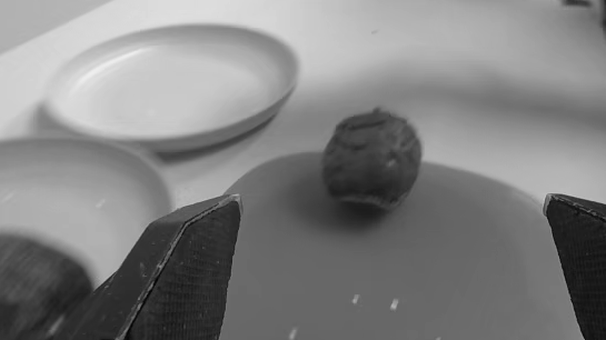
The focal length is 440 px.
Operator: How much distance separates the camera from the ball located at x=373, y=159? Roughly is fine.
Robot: Approximately 9 inches
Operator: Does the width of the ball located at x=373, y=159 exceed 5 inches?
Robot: No
